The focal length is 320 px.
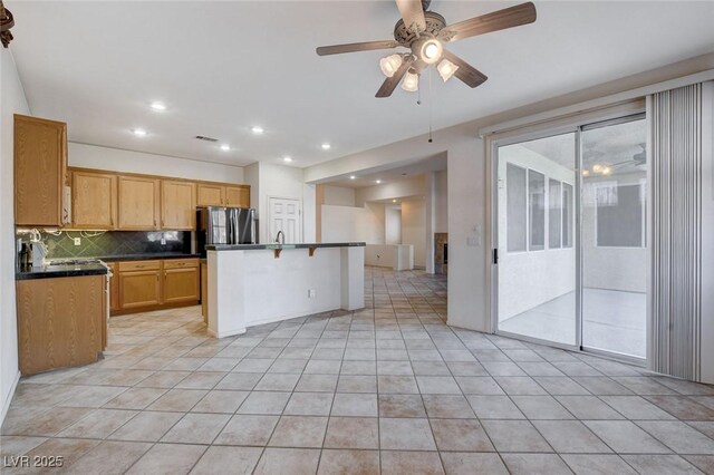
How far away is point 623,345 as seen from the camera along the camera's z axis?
3438 millimetres

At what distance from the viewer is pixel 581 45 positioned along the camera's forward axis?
98.6 inches

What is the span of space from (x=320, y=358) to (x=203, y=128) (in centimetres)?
352

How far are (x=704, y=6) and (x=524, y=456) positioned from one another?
308cm

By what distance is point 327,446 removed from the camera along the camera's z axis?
1.87 metres

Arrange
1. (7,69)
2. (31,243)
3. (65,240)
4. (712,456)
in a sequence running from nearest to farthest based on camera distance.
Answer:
(712,456) → (7,69) → (31,243) → (65,240)

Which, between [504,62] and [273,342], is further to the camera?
[273,342]

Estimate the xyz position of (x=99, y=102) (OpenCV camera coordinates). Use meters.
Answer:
(-2.87, -1.51, 3.55)

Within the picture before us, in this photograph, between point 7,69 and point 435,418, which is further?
point 7,69

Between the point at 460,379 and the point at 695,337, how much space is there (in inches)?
79.3

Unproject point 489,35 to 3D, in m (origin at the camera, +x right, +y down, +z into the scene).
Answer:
(1.00, -1.53, 2.40)

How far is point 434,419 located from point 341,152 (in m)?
4.69

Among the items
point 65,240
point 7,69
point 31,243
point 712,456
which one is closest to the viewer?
point 712,456

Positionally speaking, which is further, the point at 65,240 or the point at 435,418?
the point at 65,240

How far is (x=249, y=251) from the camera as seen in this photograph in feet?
13.9

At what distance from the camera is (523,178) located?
446 cm

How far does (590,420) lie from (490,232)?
2285 millimetres

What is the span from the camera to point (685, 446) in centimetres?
187

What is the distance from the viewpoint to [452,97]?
344 centimetres

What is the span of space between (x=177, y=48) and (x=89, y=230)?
414cm

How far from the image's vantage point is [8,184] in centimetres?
251

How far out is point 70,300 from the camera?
119 inches

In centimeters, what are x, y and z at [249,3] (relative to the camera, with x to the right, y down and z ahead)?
(-70, -151, 206)
